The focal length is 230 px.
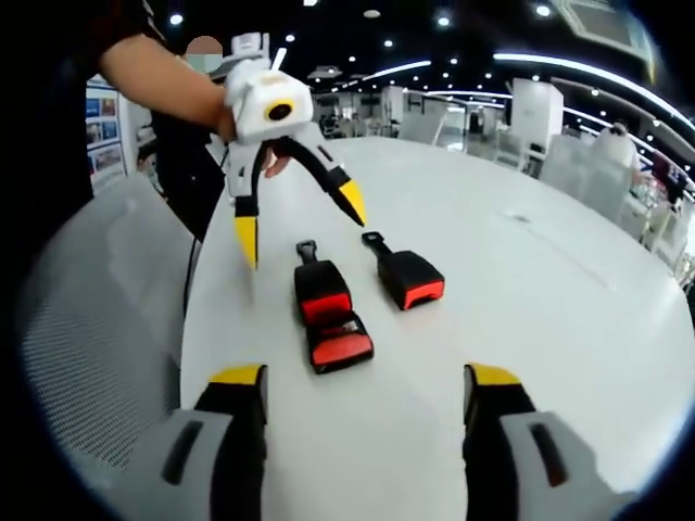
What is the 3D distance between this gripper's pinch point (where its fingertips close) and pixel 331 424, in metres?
0.06

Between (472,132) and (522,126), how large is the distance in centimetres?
149.2

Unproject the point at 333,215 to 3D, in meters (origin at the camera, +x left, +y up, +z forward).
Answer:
(0.039, 0.094, 0.415)

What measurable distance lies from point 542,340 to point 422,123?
5.466ft

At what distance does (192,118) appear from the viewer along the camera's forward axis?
0.18m

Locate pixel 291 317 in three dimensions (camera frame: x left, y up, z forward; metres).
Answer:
(0.064, -0.052, 0.223)

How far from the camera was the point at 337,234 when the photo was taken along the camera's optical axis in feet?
1.16

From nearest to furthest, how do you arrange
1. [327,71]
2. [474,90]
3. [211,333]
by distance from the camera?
[211,333] → [474,90] → [327,71]

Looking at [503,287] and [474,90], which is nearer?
[503,287]

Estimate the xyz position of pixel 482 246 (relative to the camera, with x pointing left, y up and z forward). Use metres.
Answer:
(-0.197, 0.030, 0.315)

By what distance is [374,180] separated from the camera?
58.1 cm

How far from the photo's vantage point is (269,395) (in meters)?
0.15

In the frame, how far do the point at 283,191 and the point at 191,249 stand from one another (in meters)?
0.30

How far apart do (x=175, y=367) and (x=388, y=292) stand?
0.26m

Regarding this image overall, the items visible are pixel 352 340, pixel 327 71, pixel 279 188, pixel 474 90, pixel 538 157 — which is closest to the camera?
pixel 352 340

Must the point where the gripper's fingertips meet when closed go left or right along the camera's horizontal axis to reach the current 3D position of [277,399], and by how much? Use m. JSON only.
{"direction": "left", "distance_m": 0.065}

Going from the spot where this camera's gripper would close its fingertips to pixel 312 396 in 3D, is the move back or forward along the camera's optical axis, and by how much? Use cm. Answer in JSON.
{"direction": "forward", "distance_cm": 3.0}

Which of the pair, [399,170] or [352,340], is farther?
[399,170]

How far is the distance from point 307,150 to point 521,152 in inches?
126.22

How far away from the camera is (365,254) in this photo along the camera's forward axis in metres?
0.31

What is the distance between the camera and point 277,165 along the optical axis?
248mm

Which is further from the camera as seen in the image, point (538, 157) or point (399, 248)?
point (538, 157)

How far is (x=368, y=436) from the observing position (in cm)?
12.9

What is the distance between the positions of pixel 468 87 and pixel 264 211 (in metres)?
6.58

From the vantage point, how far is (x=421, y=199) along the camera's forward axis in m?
0.47

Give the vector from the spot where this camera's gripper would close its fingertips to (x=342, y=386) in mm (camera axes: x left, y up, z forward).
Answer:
(14, -33, 37)

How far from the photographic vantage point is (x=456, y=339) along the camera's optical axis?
0.19 m
